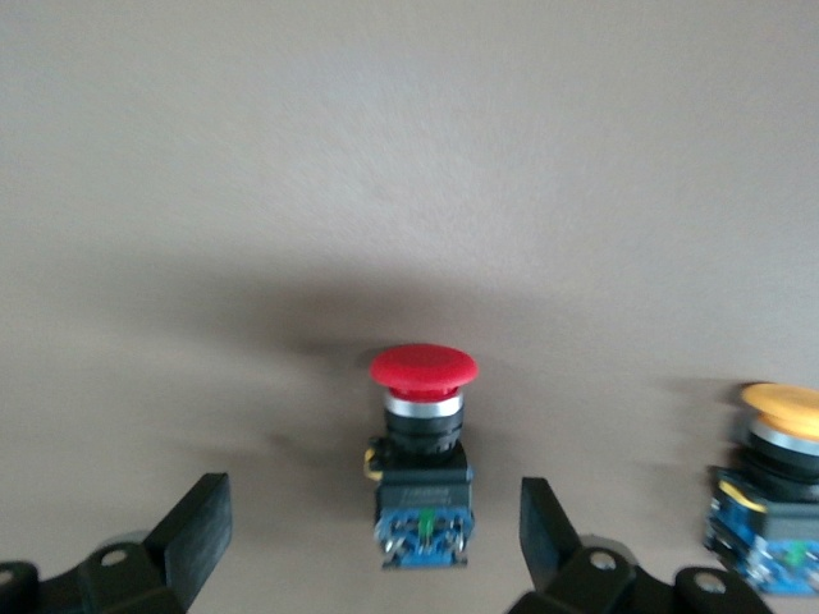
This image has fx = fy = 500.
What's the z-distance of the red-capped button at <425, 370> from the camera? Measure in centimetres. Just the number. 17.7
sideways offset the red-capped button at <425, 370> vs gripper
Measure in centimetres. 1.6 to the right
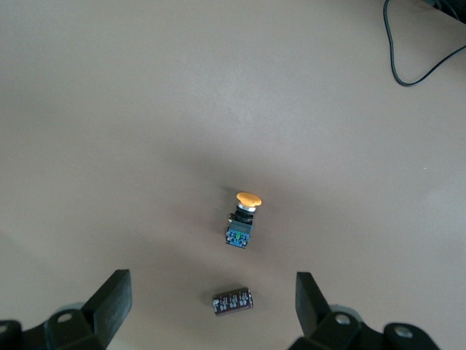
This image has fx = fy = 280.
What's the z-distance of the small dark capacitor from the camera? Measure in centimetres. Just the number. 44.9
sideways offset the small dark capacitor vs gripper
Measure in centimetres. 1.1 to the right
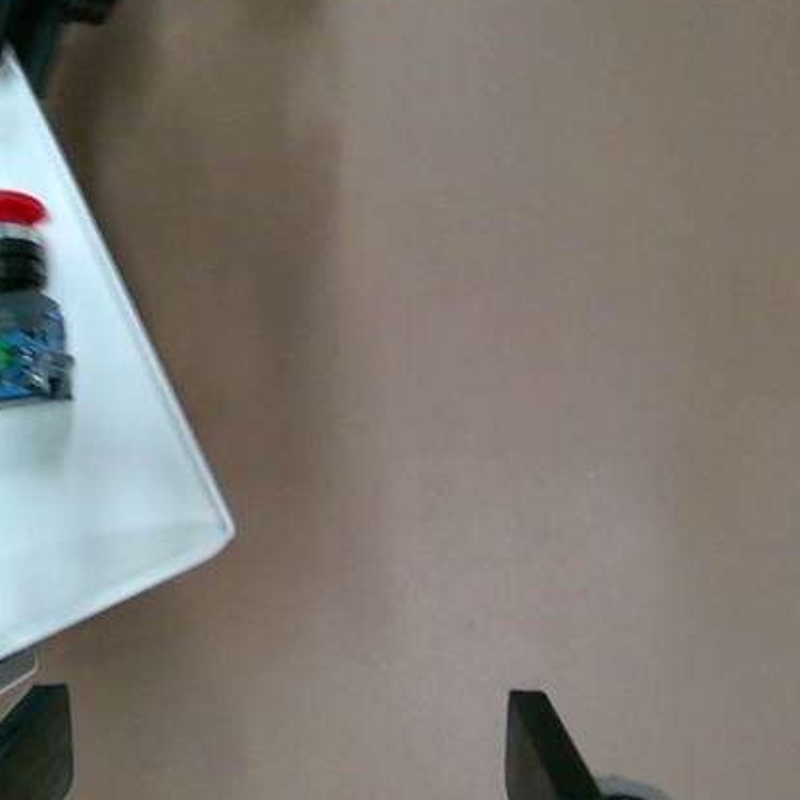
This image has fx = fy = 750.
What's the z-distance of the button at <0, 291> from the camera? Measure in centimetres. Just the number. 27.6
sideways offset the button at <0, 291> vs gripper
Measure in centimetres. 11.6 to the left
